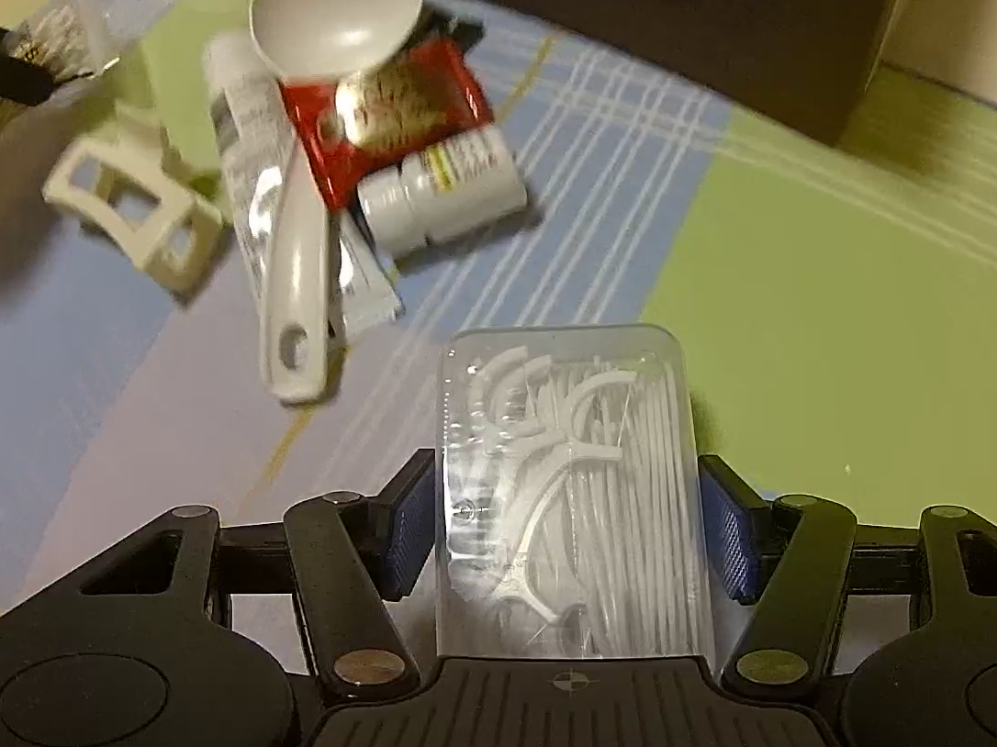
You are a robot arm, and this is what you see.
Question: longest dimension the small bottle at pixel column 456, row 184
I need it in cm.
Answer: 4.5 cm

Question: How wide do my fingers need to spread to hold the small bottle at pixel column 456, row 184? I need it in cm.
Answer: 2.7 cm

Question: Please report the distance between the lens and the red snack packet. I need it in cm.
Answer: 19.6 cm

